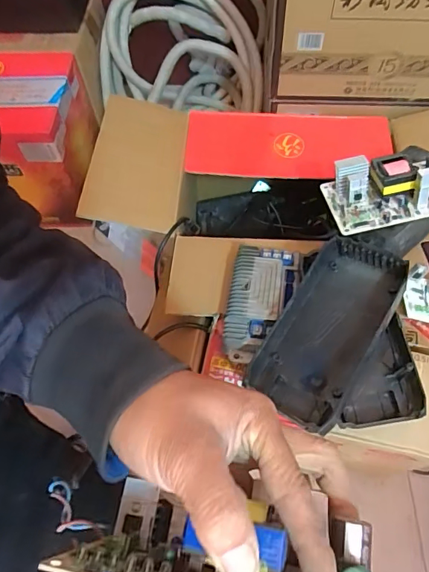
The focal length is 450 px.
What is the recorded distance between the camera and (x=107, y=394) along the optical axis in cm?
25.8

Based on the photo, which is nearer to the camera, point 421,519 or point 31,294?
point 31,294

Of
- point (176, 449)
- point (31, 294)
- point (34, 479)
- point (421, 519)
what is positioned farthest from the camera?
point (421, 519)

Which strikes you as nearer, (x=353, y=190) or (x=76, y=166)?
(x=353, y=190)

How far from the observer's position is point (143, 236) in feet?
3.182

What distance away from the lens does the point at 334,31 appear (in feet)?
2.183

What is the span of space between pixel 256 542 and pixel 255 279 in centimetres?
37.4

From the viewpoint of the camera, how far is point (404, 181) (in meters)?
0.561

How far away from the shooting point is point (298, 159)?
0.774 meters

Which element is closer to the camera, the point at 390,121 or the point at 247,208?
the point at 390,121

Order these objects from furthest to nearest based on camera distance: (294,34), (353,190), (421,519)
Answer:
(421,519) > (294,34) > (353,190)

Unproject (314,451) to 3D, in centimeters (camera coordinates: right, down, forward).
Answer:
(6.0, 9.8, 27.5)

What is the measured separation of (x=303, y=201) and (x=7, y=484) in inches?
27.42

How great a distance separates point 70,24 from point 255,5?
419 millimetres

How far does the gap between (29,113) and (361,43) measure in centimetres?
58.8

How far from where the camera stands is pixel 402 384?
531 mm

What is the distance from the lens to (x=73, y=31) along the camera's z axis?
90.7cm

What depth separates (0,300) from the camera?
0.921 ft

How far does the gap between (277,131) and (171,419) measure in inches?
26.37

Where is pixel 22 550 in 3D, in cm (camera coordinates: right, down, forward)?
(-13.0, 17.9, 33.2)

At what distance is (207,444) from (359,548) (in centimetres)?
9.8

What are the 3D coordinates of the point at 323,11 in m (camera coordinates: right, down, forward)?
(0.166, -0.421, 0.638)

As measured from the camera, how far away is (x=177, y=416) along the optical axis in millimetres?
238
